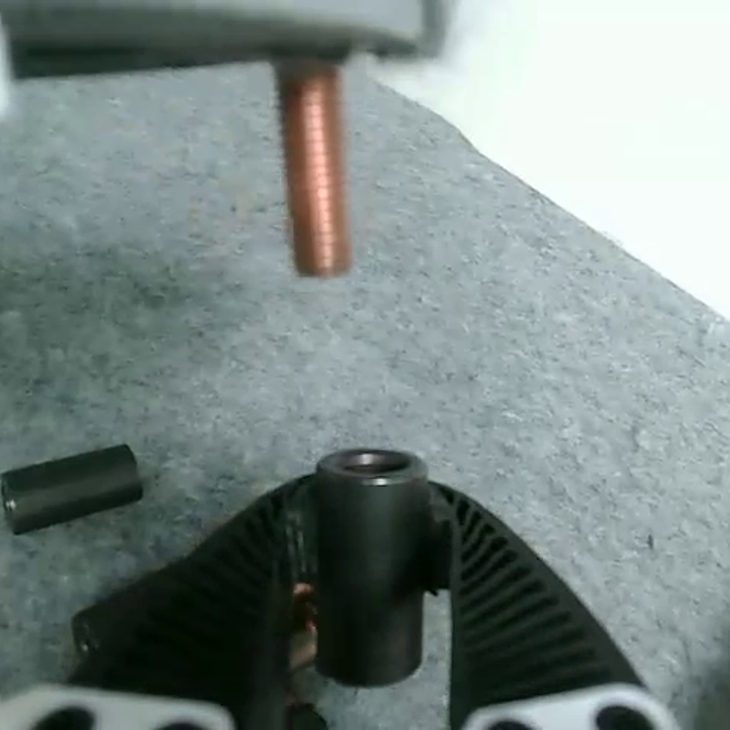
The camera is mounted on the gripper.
Input: For my lab report, what is the width of the black cylindrical sleeve?
Output: approximately 0.017 m
Input: longest dimension the black cylindrical sleeve
Output: approximately 0.038 m
